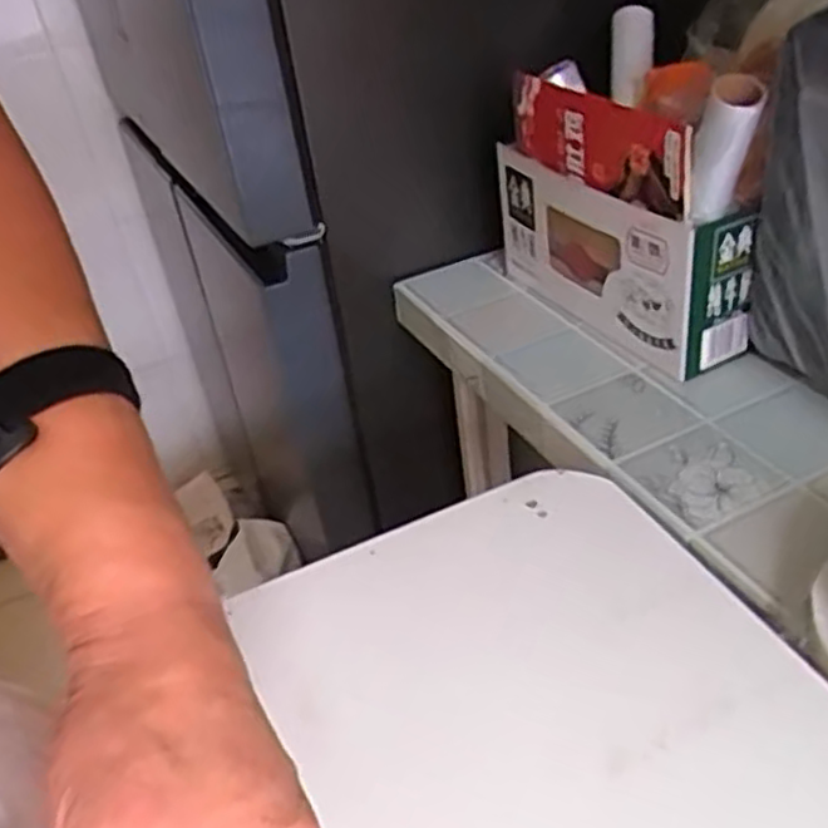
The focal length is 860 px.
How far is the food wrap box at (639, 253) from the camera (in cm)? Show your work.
Opposite edges: (502, 234), (749, 304)
Actual span: about 23.7 cm
Span in the image = sqrt((749 - 502)^2 + (304 - 234)^2) = 257 px
Distance = focal length * actual span / span in the image = 860 * 23.7 / 257 = 79.3 cm
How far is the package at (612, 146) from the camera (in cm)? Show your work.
Opposite edges: (513, 108), (688, 177)
Actual span: about 15.3 cm
Span in the image = sqrt((688 - 513)^2 + (177 - 108)^2) = 188 px
Distance = focal length * actual span / span in the image = 860 * 15.3 / 188 = 70.0 cm
